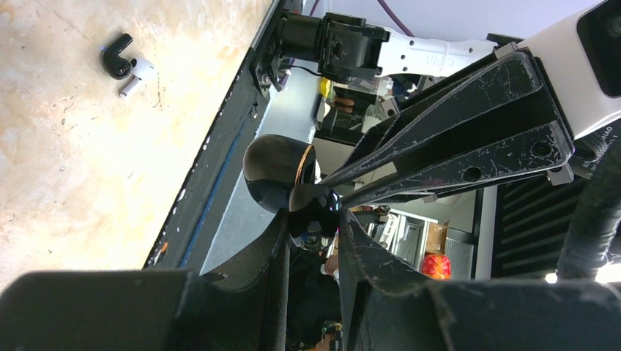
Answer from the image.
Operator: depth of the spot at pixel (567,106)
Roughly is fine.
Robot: Approx. 6 in.
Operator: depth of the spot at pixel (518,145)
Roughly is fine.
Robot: Approx. 6 in.
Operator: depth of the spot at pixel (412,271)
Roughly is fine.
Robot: Approx. 3 in.
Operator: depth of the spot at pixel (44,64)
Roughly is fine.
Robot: Approx. 6 in.
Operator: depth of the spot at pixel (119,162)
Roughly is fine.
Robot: Approx. 9 in.
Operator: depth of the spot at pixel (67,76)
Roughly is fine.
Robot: Approx. 7 in.
